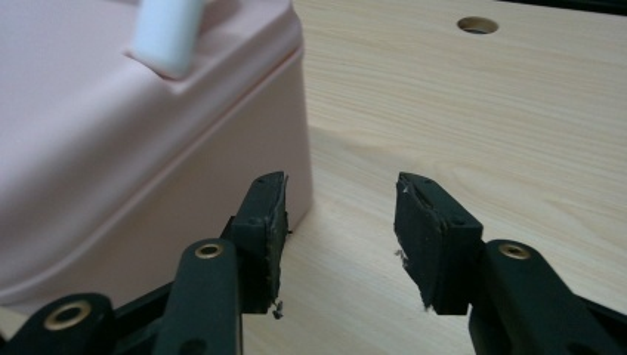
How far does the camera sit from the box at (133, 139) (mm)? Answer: ~95 mm
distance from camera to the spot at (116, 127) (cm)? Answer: ~9 cm
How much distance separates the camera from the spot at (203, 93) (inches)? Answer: ~4 in
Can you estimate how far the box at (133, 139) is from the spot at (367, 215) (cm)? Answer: ~17 cm
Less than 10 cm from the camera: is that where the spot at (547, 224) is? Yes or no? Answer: no
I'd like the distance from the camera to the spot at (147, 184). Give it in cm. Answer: ~10 cm
